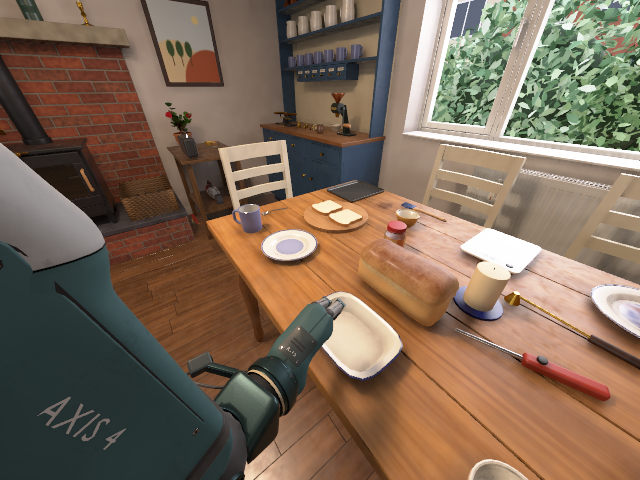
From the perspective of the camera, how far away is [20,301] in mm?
60

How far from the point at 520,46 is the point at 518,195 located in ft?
2.63

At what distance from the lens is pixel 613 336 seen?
513 mm

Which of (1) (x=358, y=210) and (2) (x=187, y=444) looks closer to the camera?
(2) (x=187, y=444)

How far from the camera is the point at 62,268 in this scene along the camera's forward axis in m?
0.07

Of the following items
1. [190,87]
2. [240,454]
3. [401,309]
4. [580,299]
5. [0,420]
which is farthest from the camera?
[190,87]

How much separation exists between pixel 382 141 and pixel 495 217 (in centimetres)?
107.6

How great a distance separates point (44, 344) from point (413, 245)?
2.785ft

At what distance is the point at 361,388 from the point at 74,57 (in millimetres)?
2827

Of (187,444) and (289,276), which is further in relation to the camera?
(289,276)

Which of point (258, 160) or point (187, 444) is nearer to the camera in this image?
point (187, 444)

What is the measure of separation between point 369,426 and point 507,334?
374 mm

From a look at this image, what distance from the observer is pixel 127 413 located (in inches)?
3.84

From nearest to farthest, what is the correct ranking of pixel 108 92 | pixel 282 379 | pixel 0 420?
pixel 0 420 → pixel 282 379 → pixel 108 92

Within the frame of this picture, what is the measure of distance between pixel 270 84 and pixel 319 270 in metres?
2.73

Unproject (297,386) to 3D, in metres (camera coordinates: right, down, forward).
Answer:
(-0.026, 0.168, 0.269)

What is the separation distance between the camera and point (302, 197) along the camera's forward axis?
1178 mm

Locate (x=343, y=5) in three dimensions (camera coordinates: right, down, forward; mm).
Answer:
(169, -1682, 1682)

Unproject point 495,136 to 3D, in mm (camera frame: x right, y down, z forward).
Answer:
(1101, -649, 1471)

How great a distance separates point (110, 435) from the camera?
94 mm

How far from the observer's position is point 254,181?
3.03 meters

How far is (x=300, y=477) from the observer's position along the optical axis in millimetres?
875

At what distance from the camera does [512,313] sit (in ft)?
1.86
